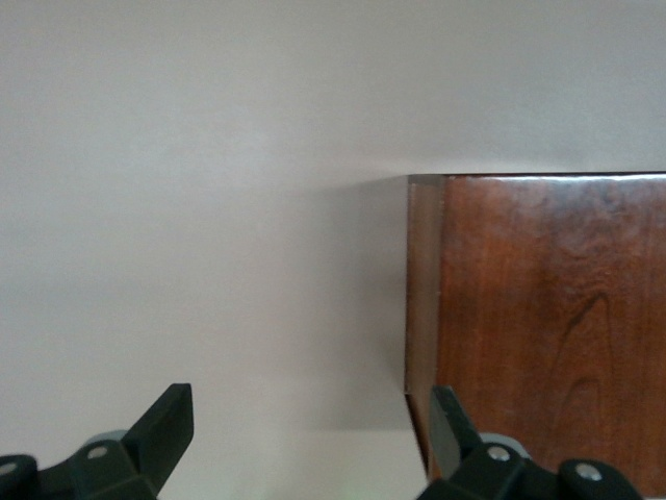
Estimate the distance from the camera to the surface at (621, 282).
Options: 56.3 centimeters | 38.8 centimeters
Answer: 38.8 centimeters
If I'm looking through this camera, how far away is the surface at (381, 42)?
Options: 19.4 centimeters | 32.7 centimeters | 92.9 centimeters | 55.1 centimeters
Answer: 55.1 centimeters
What depth would a depth sensor at the camera report for the surface at (252, 210)?
Options: 104.6 centimeters | 59.8 centimeters
Answer: 59.8 centimeters
Depth of the surface at (182, 176) from the viewer?
Options: 32.8 centimeters | 18.2 centimeters | 59.1 centimeters | 10.1 centimeters
Answer: 59.1 centimeters
